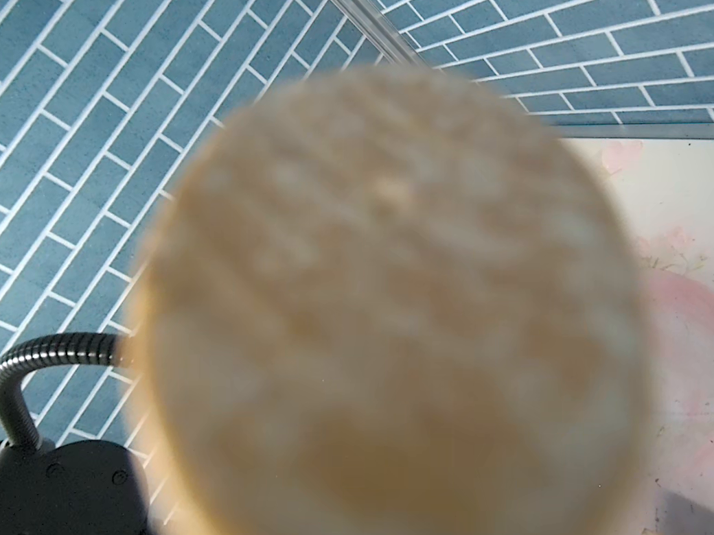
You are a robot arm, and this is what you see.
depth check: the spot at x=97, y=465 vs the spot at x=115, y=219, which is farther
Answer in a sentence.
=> That's the spot at x=115, y=219.
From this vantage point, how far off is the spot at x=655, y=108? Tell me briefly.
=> Looks like 53.0 centimetres.
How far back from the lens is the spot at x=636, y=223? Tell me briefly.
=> About 49.3 centimetres from the camera.
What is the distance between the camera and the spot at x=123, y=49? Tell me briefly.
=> 66.0 centimetres from the camera.
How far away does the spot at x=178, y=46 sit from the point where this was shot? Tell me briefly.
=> Maybe 68.4 centimetres.
